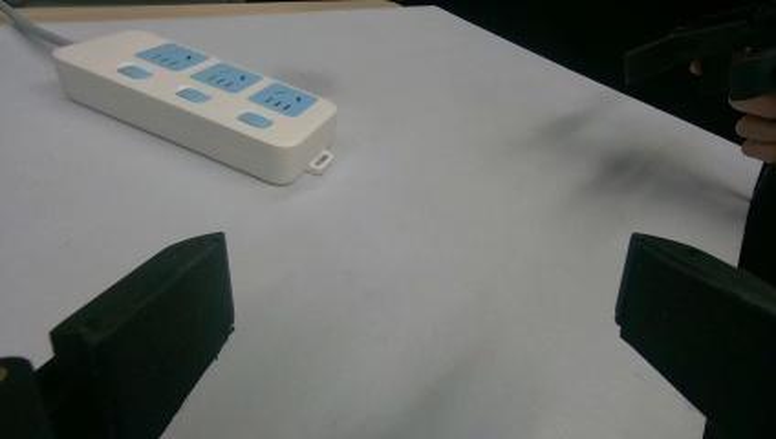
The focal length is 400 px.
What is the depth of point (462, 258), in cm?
22.8
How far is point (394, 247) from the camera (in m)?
0.222
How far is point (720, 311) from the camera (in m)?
0.066
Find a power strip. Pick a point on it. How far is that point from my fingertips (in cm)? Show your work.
Where the fingertips would meet: at (422, 246), depth ≈ 11.4 cm
Power strip: at (257, 123), depth ≈ 22.9 cm
Ahead = object depth - fingertip depth = 22.9 - 11.4 = 11.5 cm
Right of the fingertips ≈ -8.5 cm
Down from the fingertips ≈ -6.3 cm
Straight-line distance = √(ahead² + right² + down²) = √(11.5² + (-8.5)² + (-6.3)²) = 15.6 cm
